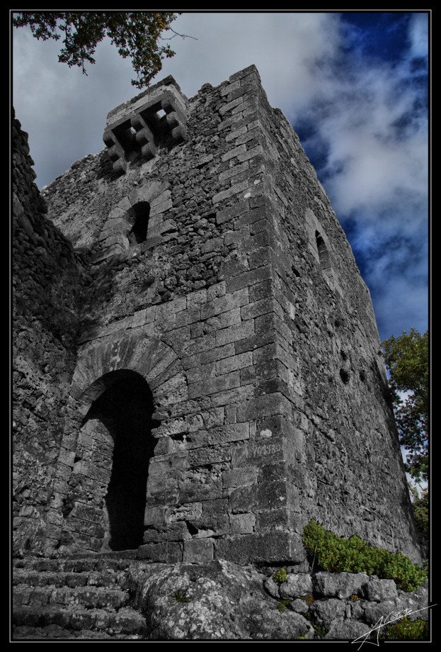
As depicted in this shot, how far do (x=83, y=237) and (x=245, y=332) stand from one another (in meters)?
4.45

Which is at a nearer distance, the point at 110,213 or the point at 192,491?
the point at 192,491

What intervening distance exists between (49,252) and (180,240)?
2.00 meters

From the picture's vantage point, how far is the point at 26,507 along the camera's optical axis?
5.30m

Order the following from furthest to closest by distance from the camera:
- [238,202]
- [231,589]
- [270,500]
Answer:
[238,202]
[270,500]
[231,589]

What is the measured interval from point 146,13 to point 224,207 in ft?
8.54

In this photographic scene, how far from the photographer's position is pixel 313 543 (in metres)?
4.28

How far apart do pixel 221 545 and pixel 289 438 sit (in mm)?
1218

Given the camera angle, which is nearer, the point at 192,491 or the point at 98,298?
the point at 192,491

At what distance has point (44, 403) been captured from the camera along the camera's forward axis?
596cm

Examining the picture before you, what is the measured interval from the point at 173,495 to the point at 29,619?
1839mm

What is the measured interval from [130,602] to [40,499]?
7.36 feet

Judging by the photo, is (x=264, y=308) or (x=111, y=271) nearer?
(x=264, y=308)

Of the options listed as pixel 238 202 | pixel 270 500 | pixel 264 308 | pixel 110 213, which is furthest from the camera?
pixel 110 213

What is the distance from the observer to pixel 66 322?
689 centimetres

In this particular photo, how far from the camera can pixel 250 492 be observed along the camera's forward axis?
14.8 ft

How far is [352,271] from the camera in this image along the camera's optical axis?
11.0m

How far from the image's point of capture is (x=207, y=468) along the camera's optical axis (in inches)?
192

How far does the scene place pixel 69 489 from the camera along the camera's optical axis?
5797 millimetres

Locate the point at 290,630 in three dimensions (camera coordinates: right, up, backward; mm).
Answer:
(518, -2246, -3418)

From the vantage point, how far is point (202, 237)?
654 centimetres

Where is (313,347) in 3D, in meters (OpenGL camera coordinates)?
(1.30, -0.30, -6.45)

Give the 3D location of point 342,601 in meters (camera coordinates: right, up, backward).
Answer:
(0.98, -2.20, -3.71)
